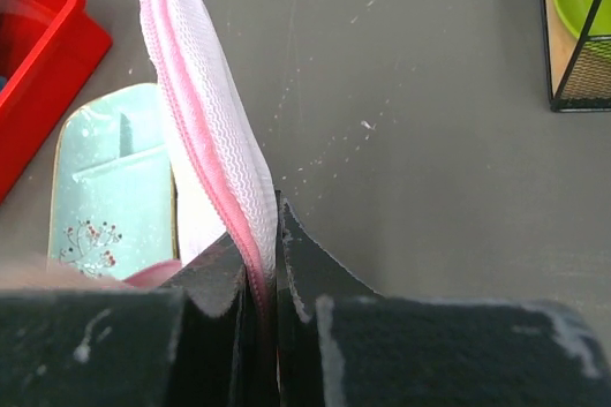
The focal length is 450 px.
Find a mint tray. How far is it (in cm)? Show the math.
Location: (106, 190)
Opposite edges: (106, 96), (114, 277)
Span in pixels = sqrt((114 - 106)^2 + (277 - 96)^2) = 181 px
Real span ≈ 17.8 cm
Distance = focal length * real span / span in pixels = 450 * 17.8 / 181 = 44.3 cm
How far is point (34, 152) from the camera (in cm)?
49.8
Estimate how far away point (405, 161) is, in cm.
35.0
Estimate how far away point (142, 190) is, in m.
0.419
